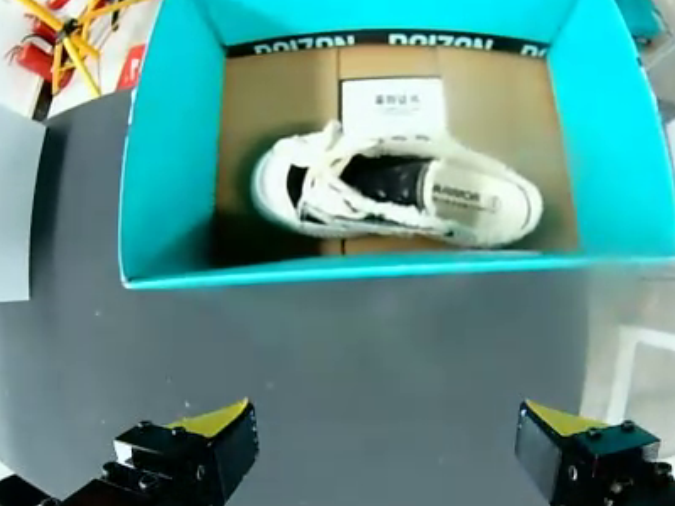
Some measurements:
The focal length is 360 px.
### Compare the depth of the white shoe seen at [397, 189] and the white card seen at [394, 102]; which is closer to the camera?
Out of the white shoe seen at [397, 189] and the white card seen at [394, 102], closest to the camera is the white shoe.

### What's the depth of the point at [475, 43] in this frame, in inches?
The range from the camera to the point at [475, 43] is 13.0 in.

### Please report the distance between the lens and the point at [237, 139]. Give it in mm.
In camera coordinates, the point at [237, 139] has a depth of 373 mm.

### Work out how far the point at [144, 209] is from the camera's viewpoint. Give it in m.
The point at [144, 209] is at a depth of 0.243 m.

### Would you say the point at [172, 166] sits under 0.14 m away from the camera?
no

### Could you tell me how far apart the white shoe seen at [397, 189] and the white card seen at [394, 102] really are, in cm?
The white shoe seen at [397, 189] and the white card seen at [394, 102] are 14.2 cm apart.

